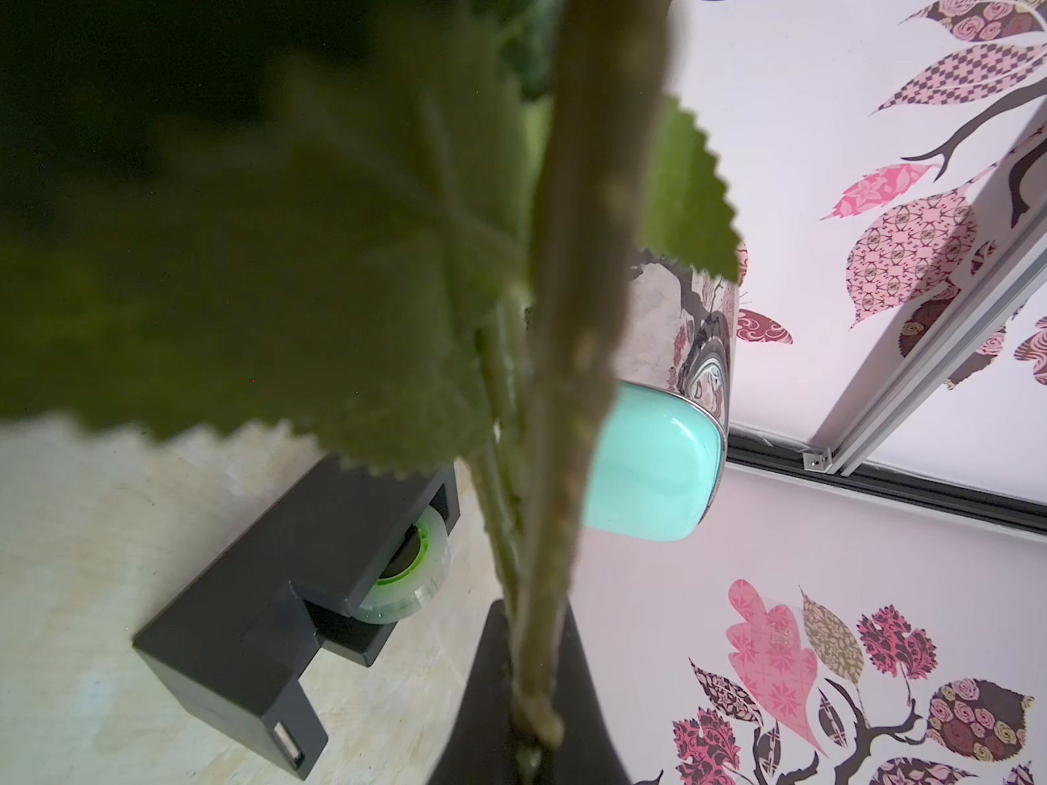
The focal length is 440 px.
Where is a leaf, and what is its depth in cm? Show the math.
Pixel: (984, 69)
Endpoints: (959, 51), (975, 100)
Span in the image = √((975 - 959)² + (100 - 51)²) = 52 px
Actual span ≈ 3.8 cm
Depth = focal length × actual span / span in the image = 440 × 3.8 / 52 = 32.2 cm
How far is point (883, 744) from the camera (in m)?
0.535
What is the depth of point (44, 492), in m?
0.114
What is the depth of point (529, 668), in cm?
6.5
